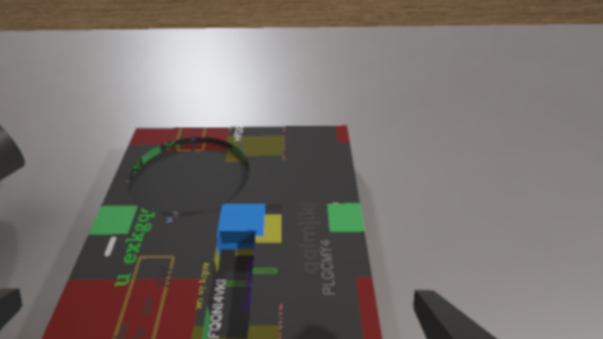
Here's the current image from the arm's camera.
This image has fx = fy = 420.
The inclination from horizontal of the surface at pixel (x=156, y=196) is 0 deg.
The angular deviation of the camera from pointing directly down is 49 deg.
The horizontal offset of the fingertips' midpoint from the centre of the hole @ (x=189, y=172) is 8.4 cm.
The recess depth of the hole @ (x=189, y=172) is 0.4 cm.
